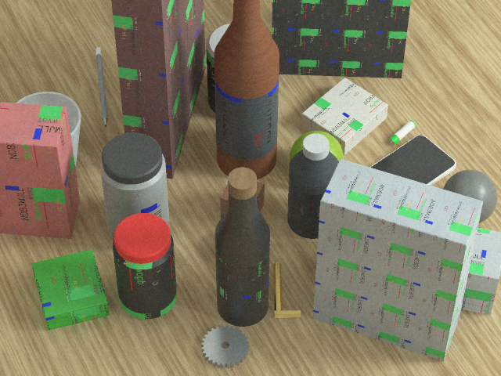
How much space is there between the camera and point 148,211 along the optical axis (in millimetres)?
1652

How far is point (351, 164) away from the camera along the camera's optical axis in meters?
1.507

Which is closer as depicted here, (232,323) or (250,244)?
(250,244)

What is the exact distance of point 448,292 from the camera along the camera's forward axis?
150.9 centimetres

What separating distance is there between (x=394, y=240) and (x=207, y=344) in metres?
0.270

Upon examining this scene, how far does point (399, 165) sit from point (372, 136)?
0.064m

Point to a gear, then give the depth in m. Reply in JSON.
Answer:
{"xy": [228, 354], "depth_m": 1.604}

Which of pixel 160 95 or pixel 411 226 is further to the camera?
pixel 160 95

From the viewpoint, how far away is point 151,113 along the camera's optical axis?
5.537 feet

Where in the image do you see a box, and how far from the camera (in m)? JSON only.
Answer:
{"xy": [70, 289], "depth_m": 1.636}

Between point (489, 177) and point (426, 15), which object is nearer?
point (489, 177)

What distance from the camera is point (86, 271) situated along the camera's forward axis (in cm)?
165.2

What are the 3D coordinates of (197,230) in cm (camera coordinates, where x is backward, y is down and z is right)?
(-172.6, 5.2, -6.4)

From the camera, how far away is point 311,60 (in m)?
1.868

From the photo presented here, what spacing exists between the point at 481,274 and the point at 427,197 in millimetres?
165

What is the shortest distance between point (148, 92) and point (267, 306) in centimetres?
28.5

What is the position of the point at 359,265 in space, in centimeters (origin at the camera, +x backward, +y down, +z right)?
(-153.4, 8.4, 11.8)

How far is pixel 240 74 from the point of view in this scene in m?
1.630

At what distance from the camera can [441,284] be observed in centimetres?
150.4
